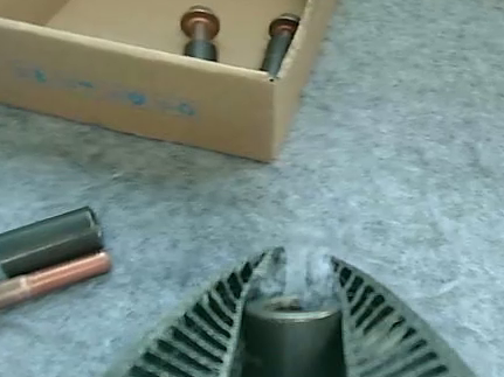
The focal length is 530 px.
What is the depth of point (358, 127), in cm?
25.7
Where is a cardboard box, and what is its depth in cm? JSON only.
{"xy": [105, 2], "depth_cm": 30.2}
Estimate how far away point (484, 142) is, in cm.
25.4
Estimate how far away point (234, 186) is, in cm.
23.0
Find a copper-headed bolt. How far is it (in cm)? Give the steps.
Pixel: (199, 23)
Endpoints: (184, 33), (218, 33)
Span in pixels = 218 - 184 = 34 px
Actual span ≈ 1.7 cm
Distance from the camera = focal length × actual span / span in pixels = 530 × 1.7 / 34 = 26.5 cm
